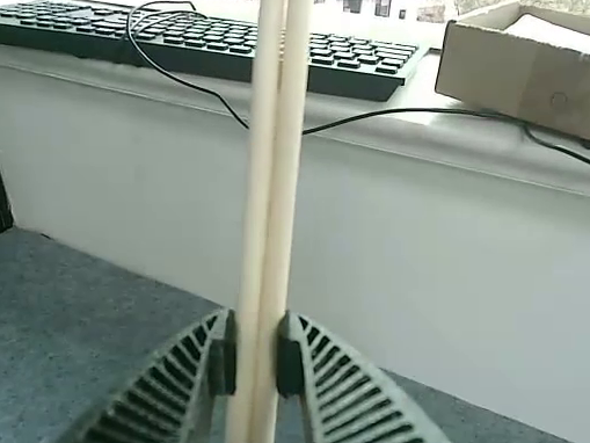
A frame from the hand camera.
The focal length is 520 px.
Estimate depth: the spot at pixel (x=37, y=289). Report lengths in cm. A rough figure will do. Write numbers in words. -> sixty-four centimetres
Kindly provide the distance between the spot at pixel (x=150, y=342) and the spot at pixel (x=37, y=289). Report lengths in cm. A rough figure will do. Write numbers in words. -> nineteen centimetres
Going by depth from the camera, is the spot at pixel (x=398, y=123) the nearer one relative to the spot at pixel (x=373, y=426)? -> no
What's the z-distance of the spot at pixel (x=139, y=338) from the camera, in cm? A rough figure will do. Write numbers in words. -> fifty-seven centimetres
